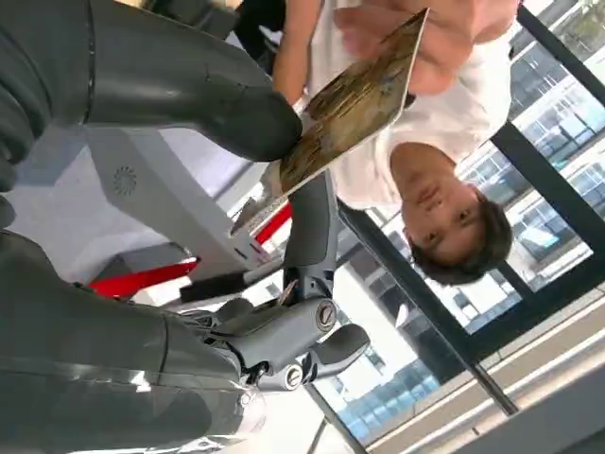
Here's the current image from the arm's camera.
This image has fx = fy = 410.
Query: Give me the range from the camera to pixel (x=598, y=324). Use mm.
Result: Looks like 3035mm.
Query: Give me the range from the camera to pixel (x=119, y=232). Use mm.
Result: Looks like 2888mm.
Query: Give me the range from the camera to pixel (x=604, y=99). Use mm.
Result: Looks like 2760mm.
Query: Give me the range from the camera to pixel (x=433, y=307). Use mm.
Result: Looks like 3326mm.
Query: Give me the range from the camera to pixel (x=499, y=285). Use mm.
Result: Looks like 3193mm.
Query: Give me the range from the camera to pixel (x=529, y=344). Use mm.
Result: Looks like 3213mm.
